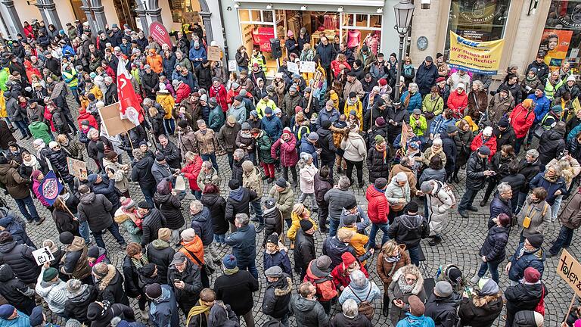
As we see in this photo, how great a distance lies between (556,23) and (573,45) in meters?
0.98

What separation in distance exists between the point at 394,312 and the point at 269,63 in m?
13.7

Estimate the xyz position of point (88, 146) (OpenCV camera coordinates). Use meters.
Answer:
(-5.01, -0.42, 10.66)

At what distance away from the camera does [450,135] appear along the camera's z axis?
952cm

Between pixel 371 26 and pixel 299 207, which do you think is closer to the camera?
pixel 299 207

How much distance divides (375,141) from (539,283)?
14.2 feet

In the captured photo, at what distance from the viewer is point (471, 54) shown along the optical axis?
43.2ft

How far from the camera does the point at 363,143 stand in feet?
31.9

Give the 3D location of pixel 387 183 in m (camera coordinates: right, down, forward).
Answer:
(1.99, 0.41, 8.83)

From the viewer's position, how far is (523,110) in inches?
412

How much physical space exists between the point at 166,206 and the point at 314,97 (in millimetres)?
5627

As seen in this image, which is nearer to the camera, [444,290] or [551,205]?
[444,290]

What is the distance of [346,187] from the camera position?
7844mm

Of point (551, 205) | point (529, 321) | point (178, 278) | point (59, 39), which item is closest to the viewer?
point (529, 321)

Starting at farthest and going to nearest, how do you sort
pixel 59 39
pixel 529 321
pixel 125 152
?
pixel 59 39, pixel 125 152, pixel 529 321

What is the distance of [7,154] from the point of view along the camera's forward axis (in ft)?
32.8

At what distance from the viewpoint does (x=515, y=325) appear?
567cm

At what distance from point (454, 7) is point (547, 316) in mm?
10819

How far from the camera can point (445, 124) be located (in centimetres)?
1002

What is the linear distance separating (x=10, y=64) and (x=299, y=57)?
1145 centimetres

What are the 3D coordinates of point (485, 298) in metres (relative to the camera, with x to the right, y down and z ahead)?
(2.62, 1.82, 5.79)

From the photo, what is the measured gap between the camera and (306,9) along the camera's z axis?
53.3ft

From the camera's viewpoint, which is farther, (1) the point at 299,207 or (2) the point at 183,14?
(2) the point at 183,14
